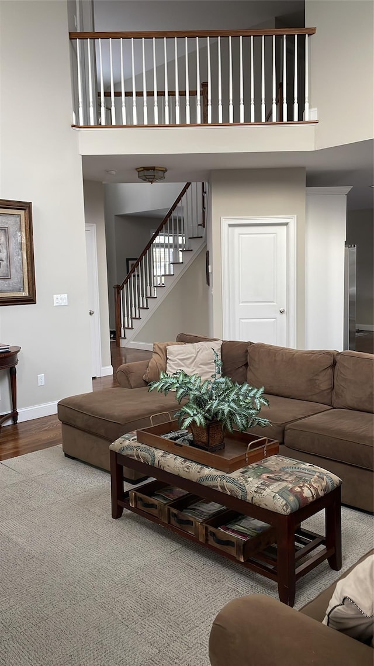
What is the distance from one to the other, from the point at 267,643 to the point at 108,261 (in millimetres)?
10777

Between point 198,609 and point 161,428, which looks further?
point 161,428

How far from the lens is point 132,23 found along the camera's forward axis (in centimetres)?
784

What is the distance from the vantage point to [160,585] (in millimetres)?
2232

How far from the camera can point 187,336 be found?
4.55 meters

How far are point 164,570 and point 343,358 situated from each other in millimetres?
1885

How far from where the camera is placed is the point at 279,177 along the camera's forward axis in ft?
20.4

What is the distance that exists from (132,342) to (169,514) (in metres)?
7.18

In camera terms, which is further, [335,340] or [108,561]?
[335,340]

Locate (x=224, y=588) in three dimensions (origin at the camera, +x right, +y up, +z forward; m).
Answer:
(0.16, -1.09, 2.19)

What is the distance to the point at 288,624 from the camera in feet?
3.58

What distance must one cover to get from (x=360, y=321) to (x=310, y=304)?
566 centimetres

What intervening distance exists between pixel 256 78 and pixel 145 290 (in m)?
3.90

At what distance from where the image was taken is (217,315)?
20.9ft

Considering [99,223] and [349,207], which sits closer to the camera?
[99,223]

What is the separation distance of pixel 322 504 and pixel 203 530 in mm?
554

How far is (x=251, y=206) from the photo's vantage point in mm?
6242

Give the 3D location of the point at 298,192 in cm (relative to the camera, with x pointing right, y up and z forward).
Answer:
(136, 172, 625)

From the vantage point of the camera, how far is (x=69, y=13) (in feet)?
17.7

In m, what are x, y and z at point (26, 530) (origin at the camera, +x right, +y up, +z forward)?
(-0.86, -1.06, 2.74)

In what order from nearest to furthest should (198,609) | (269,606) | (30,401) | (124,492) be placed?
(269,606) < (198,609) < (124,492) < (30,401)

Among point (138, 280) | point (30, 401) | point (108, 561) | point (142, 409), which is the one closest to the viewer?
point (108, 561)

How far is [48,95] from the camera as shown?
4965mm
